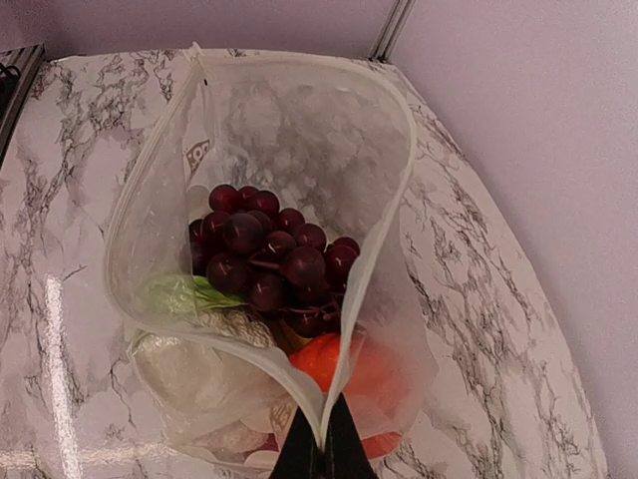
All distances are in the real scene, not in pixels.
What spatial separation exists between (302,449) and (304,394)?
0.02 m

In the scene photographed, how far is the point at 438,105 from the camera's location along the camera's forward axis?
24.10 inches

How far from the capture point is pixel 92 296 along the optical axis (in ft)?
0.87

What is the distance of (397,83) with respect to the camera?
63.2cm

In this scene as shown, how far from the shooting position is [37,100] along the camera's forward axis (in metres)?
0.37

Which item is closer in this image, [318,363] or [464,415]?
[318,363]

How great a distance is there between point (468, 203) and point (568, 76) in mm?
255

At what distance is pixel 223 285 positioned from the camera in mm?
164

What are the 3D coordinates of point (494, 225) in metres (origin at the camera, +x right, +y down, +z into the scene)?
(0.281, -0.018, 0.474)

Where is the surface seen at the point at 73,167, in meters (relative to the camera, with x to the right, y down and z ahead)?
(-0.275, -0.081, 0.328)

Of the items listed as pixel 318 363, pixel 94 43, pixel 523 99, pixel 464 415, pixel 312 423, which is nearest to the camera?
pixel 312 423

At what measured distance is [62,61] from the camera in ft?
1.39

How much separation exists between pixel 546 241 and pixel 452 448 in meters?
0.34

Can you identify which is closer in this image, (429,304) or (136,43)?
(429,304)

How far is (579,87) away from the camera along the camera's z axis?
35.0cm

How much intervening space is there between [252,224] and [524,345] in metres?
0.39

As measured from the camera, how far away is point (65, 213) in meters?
0.30
